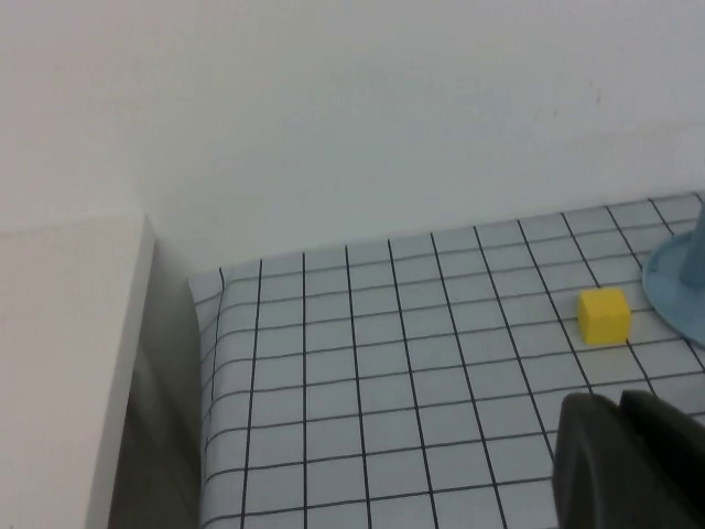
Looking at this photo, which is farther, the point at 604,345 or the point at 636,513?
the point at 604,345

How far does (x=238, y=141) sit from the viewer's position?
681 millimetres

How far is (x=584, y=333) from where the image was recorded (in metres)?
0.621

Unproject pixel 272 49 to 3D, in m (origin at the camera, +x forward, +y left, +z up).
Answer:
(0.620, 0.076, 0.204)

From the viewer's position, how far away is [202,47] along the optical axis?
0.613 m

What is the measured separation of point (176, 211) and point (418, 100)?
0.285 meters

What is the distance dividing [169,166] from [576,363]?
1.457ft

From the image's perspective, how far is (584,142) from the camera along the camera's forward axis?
2.353 feet

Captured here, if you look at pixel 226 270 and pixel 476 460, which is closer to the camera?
pixel 476 460

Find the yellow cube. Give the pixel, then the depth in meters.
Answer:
[605,315], 0.597 meters

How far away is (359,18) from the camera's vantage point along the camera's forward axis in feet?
1.991

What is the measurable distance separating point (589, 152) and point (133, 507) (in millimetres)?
828

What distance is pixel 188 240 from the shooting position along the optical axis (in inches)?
29.98

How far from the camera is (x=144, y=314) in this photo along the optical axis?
83.4 cm

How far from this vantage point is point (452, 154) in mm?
713

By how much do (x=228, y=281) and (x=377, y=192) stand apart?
0.655ft

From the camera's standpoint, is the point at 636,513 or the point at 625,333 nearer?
the point at 636,513

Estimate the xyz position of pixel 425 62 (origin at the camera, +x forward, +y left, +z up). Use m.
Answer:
(0.641, -0.067, 0.198)
